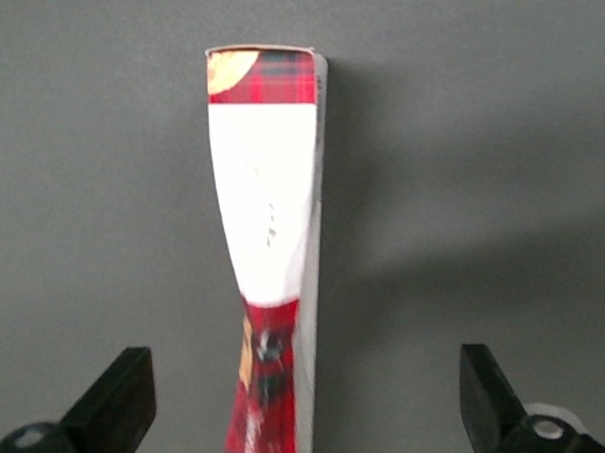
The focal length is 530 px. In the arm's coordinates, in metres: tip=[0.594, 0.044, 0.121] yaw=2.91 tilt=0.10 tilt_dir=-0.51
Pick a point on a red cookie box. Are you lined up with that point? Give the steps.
Red cookie box: pixel (267, 269)
Going straight down, the gripper lands at: (337, 249)
Gap right in the image: about -0.015 m
Gap up in the image: about 0.019 m (measured parallel to the ground, though from here the point appears below the landing spot)
Image right, in the arm's axes = (cos(yaw), sin(yaw)) = (cos(2.91), sin(2.91)) = (-0.973, 0.230)
Image up, in the arm's axes = (-sin(yaw), cos(yaw)) = (-0.230, -0.973)
Move = gap right * image right + gap up * image up = -0.015 * (-0.973, 0.230) + 0.019 * (-0.230, -0.973) = (0.010, -0.022) m
New position = tip + move = (0.594, 0.044) + (0.010, -0.022) = (0.604, 0.022) m
Distance to move = sqrt(0.010^2 + (-0.022)^2) = 0.024 m
Lined up (within 0.02 m)? 0.024 >= 0.02, so no
